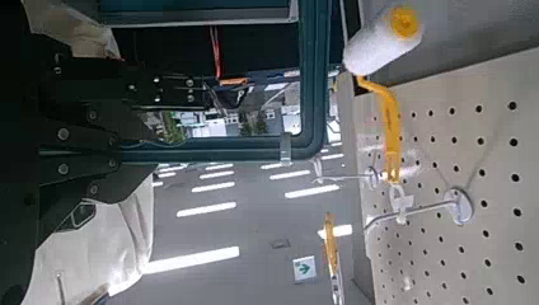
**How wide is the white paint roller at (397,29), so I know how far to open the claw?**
That'd be about 3.9 cm.

